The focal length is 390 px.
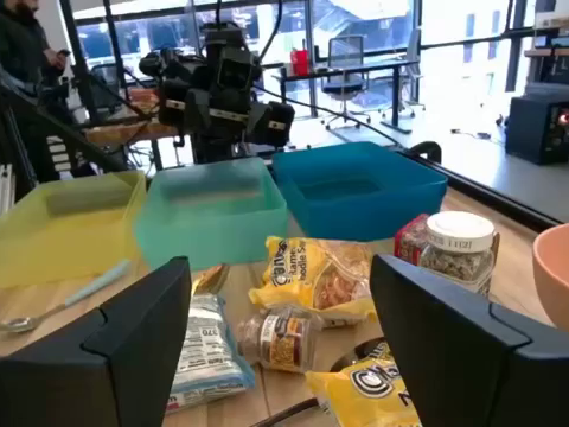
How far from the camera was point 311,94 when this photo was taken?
4.740 meters

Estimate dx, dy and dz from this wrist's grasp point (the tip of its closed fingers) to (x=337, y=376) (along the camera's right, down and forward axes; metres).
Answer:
(0.028, 0.074, 0.111)

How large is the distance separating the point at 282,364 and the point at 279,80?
4.451 metres

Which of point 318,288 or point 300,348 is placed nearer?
point 300,348

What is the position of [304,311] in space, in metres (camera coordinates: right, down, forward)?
(0.016, 0.084, 0.337)

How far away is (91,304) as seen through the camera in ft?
1.365

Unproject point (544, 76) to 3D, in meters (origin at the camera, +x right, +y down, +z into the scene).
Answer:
(2.377, -1.256, 3.716)

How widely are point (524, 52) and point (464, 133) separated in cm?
91.0

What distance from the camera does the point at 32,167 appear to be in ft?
2.211

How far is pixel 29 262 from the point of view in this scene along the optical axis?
0.449 m

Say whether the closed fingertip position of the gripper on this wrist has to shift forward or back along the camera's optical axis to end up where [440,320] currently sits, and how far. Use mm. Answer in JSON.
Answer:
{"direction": "back", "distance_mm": 32}

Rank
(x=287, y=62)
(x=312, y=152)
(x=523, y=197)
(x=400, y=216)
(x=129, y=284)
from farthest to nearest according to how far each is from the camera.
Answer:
(x=287, y=62), (x=523, y=197), (x=312, y=152), (x=400, y=216), (x=129, y=284)

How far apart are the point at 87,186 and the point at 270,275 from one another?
1.542ft

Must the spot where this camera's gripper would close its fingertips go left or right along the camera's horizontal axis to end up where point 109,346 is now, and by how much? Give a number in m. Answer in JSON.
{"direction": "left", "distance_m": 0.029}

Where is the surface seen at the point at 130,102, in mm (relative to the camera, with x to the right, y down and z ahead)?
(-774, -558, 1883)

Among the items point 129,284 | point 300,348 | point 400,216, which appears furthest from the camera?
point 400,216

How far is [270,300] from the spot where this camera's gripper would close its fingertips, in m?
0.243

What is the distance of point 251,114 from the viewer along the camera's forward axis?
51.7 cm

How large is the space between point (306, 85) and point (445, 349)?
489.5 cm

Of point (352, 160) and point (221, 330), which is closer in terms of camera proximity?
point (221, 330)

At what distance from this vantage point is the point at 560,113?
128.26 inches

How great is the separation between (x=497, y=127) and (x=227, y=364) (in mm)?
4624

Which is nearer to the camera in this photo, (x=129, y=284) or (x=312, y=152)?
(x=129, y=284)

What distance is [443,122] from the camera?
462.8 cm

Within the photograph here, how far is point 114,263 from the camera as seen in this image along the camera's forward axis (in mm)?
478

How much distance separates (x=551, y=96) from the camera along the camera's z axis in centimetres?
336.1

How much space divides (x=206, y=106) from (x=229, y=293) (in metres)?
0.244
